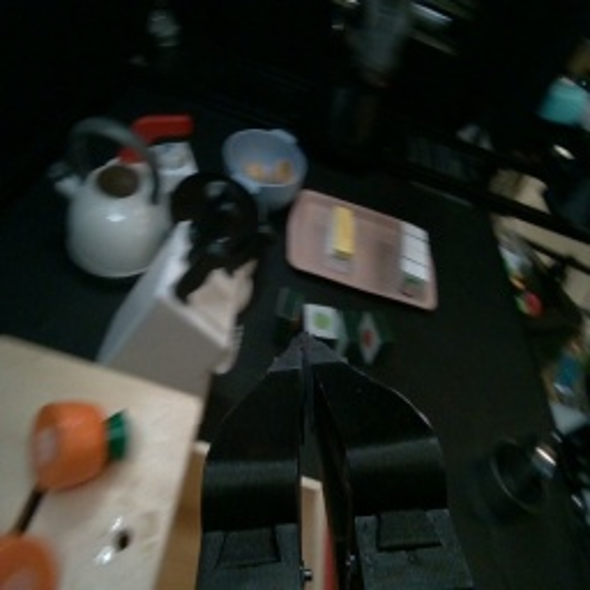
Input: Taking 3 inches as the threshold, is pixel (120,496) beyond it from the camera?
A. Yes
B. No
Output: A
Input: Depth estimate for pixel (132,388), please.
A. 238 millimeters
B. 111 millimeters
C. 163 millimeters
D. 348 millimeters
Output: A
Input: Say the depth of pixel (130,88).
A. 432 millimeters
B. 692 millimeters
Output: B
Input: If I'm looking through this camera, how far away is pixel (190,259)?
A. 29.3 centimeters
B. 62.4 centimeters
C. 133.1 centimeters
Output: A
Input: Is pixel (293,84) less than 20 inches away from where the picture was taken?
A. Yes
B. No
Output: B
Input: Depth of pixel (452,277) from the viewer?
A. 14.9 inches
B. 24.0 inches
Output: B
